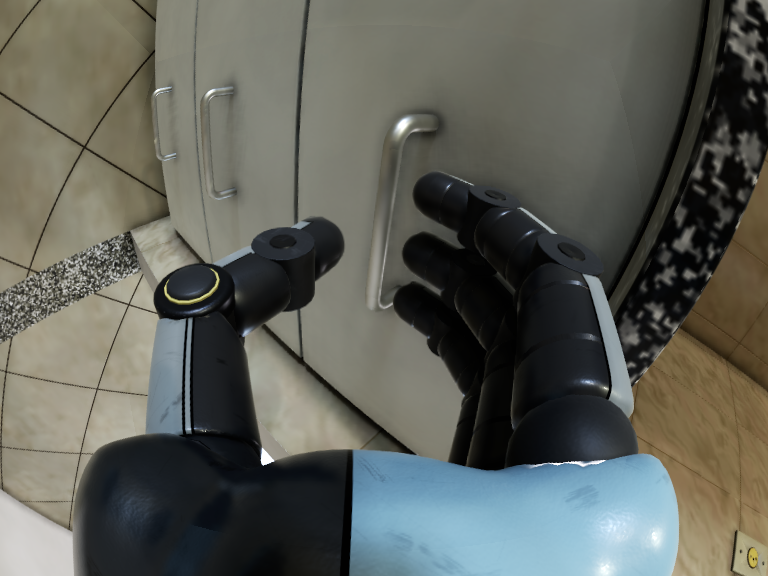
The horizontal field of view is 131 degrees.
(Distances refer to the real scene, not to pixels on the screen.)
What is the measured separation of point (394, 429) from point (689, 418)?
21.57 inches

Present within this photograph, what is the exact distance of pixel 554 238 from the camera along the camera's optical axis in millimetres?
95

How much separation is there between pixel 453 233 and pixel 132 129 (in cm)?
76.0

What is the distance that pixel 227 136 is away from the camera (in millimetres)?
327

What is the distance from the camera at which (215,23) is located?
10.35 inches

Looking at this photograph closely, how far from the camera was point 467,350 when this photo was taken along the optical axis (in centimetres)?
13.9

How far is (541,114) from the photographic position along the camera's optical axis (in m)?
0.131

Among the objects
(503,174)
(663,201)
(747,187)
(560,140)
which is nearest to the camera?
(747,187)

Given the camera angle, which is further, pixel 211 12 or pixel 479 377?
pixel 211 12

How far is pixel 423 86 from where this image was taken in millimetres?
164

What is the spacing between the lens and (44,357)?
538mm

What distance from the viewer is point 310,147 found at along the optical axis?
244 millimetres

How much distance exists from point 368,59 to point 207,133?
20.9 centimetres

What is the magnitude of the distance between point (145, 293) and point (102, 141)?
42.4 cm

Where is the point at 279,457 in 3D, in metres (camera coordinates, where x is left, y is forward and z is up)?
(0.134, 0.378, -0.218)

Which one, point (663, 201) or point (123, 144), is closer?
point (663, 201)

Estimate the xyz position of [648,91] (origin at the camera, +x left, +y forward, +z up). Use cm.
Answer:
(-11.2, 9.3, 8.3)

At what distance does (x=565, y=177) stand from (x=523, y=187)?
0.076 feet

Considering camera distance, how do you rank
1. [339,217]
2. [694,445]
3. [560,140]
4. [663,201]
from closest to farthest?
[663,201] < [560,140] < [339,217] < [694,445]

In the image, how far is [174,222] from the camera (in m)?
0.619

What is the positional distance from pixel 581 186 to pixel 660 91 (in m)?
0.061

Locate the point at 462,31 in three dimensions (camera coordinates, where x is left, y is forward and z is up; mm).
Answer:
(-40, 134, 132)
